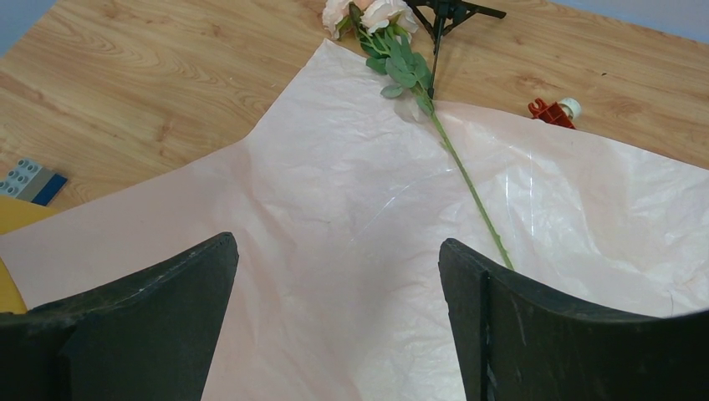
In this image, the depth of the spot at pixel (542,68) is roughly 479 millimetres.
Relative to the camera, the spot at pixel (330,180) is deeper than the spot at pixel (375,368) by 77 millimetres.
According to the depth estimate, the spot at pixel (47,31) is 562 millimetres from the camera.
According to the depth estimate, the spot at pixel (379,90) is 482 millimetres from the camera.
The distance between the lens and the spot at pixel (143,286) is 90 millimetres.
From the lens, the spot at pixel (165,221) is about 435 millimetres away.
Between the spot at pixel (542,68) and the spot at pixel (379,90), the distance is 222 millimetres.
